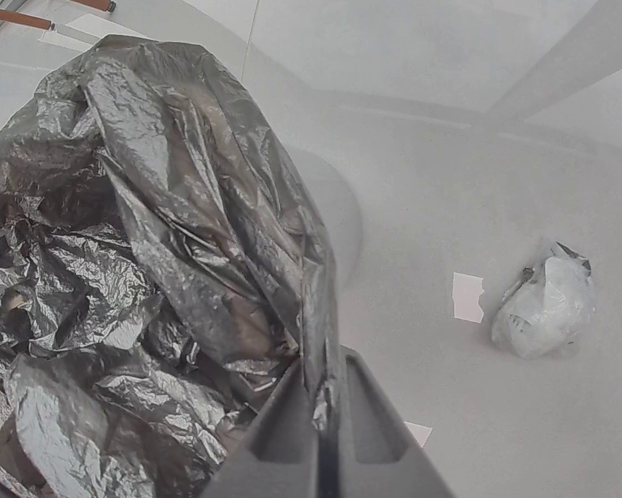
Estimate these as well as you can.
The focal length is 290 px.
Which of these is closer to the viewer: pixel (463, 120) or pixel (411, 286)? Pixel (463, 120).
how far pixel (463, 120) from pixel (332, 129)
[m] Around 0.128 m.
Is the separation between pixel (495, 215) and the camera under 0.3 m? Yep.
How far does pixel (504, 372) lie from the point of view of this shot? [m] Around 0.267 m.
Depth check: is pixel (515, 328) in front of pixel (332, 129) from the camera's point of view? Yep.
In this picture, how far from the camera is pixel (545, 296)? [m] Around 0.207 m.
From pixel (545, 296), how far is pixel (495, 215)? [m] Around 0.087 m.
